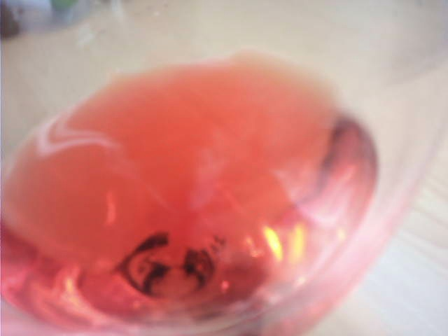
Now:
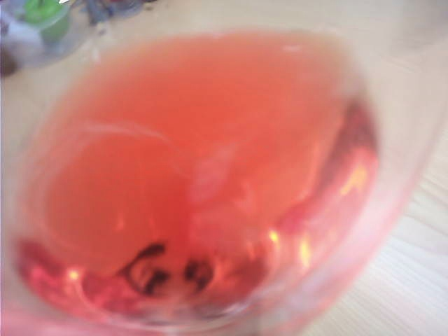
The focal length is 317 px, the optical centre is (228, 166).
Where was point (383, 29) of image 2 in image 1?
[398, 31]
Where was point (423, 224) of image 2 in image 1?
[429, 218]
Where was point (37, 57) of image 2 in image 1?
[44, 23]
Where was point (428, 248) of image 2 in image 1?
[433, 241]
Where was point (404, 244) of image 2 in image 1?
[409, 236]
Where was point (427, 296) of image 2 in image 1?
[430, 288]
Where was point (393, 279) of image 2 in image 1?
[396, 269]
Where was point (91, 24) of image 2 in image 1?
out of view
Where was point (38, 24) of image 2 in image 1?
out of view
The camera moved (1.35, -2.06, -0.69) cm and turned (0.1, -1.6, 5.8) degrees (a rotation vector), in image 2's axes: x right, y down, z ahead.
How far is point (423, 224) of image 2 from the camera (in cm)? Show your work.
Match in image 1: (429, 218)
Lens distortion: small
Corrected for the turn = (429, 218) rotated by (-0.1, 1.6, -5.8) degrees = (446, 198)
Disparity in y = 198 - 224 = -26 px
Pixels from centre = 198 - 166 = 32 px
Depth = (focal length * move down - pixels from centre * move ahead) / disparity = (317 * (-2.06) - 32 * (-0.69)) / (-26) = (-653.02 - (-22.08)) / (-26) = -630.94 / (-26) = 24.3 cm
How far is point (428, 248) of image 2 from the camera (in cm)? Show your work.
Match in image 1: (433, 241)
Lens distortion: small
Corrected for the turn = (433, 241) rotated by (-0.1, 1.6, -5.8) degrees = (453, 221)
Disparity in y = 221 - 248 = -27 px
Pixels from centre = 221 - 166 = 55 px
Depth = (focal length * move down - pixels from centre * move ahead) / disparity = (317 * (-2.06) - 55 * (-0.69)) / (-27) = (-653.02 - (-37.95)) / (-27) = -615.07 / (-27) = 22.8 cm
